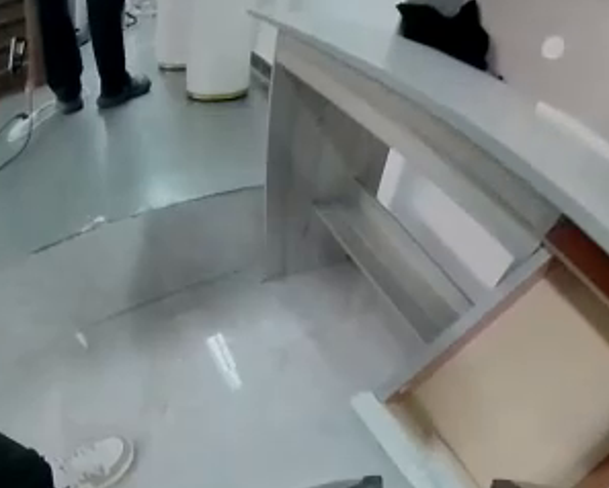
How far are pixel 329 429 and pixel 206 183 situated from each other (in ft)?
2.336

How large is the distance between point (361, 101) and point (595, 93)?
44.6 cm

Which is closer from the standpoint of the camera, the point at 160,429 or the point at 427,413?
the point at 427,413

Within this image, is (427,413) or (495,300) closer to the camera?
(495,300)

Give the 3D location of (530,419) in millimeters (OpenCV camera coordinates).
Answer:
(191, 152, 192)

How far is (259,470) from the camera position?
584 millimetres

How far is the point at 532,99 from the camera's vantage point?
0.485m

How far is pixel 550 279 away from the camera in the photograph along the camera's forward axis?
22.7 centimetres

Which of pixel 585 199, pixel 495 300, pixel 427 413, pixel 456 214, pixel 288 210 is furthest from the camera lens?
pixel 288 210

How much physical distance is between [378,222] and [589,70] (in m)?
0.602

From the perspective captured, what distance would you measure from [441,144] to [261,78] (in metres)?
1.714

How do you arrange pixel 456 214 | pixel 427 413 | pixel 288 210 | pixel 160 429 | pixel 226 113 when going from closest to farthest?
pixel 427 413
pixel 160 429
pixel 456 214
pixel 288 210
pixel 226 113

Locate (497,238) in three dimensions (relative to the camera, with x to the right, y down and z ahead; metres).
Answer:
(0.170, -0.013, 0.248)

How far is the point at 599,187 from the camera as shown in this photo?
0.180 m

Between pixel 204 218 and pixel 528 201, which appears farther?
pixel 204 218

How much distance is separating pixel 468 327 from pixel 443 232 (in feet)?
2.259

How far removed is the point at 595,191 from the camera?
16.8 centimetres

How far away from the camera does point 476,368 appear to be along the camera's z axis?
236mm

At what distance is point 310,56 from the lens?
47.4 cm

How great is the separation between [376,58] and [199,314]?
78.6 centimetres

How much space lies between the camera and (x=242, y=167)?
0.994m

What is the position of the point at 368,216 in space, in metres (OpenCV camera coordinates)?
(0.169, -0.079, 0.867)

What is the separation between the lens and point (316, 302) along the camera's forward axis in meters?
0.953
